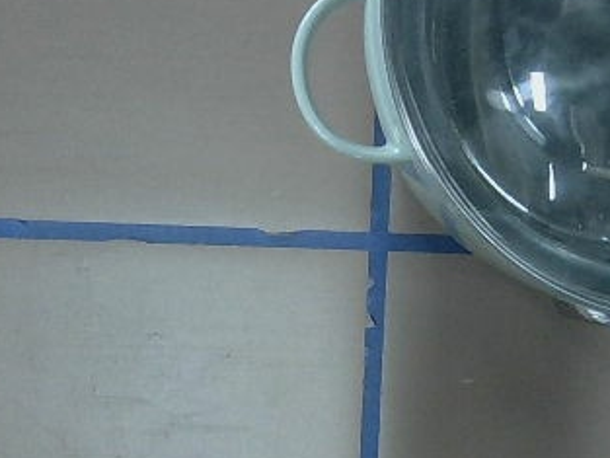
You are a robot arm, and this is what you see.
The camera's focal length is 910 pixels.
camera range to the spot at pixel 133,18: 48.1 centimeters.
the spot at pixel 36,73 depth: 48.6 centimeters.
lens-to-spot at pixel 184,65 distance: 48.1 centimeters.
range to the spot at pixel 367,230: 47.9 centimeters.
